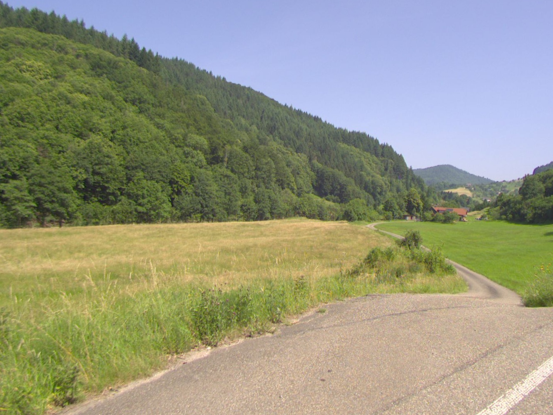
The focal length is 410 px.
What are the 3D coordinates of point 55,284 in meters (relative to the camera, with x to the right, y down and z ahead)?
(-19.71, 6.59, 36.85)

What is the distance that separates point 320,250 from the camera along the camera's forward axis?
71446mm

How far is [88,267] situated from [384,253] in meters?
32.6

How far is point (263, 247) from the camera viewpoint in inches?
2676

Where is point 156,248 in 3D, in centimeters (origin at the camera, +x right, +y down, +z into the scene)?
(-2019, 661, 6959)

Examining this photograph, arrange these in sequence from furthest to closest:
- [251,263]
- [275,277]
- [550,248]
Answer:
[550,248] → [251,263] → [275,277]

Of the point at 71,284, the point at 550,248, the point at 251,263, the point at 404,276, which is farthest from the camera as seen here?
the point at 550,248

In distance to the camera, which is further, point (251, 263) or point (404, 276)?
point (251, 263)

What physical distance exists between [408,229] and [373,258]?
3643 centimetres

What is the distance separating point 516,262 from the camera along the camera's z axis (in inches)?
2152

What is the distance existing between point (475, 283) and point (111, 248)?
53.7 meters

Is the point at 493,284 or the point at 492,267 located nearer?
the point at 493,284

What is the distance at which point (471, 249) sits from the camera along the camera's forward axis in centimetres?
7951

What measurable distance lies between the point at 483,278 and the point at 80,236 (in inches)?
2730

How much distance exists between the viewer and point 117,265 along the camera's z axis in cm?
4706

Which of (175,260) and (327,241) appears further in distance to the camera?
(327,241)

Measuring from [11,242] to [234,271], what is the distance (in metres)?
43.4

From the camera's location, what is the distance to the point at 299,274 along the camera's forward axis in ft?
157

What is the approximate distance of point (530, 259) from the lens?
5522 cm

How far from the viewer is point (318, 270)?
53223mm

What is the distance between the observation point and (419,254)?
41.9 meters

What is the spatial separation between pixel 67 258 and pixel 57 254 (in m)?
2.45

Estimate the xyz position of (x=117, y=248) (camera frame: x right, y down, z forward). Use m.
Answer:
(-25.45, 6.25, 66.15)
